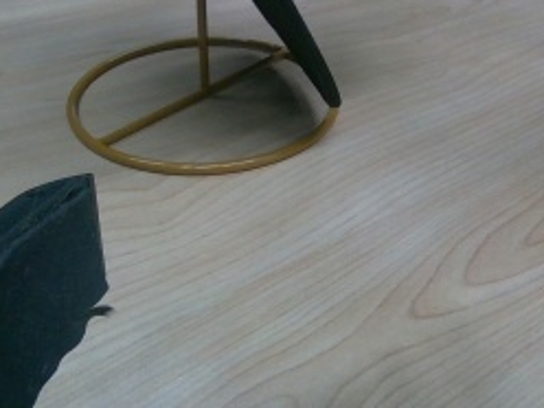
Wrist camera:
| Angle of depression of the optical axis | 41 deg |
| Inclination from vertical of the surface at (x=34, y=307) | 5 deg |
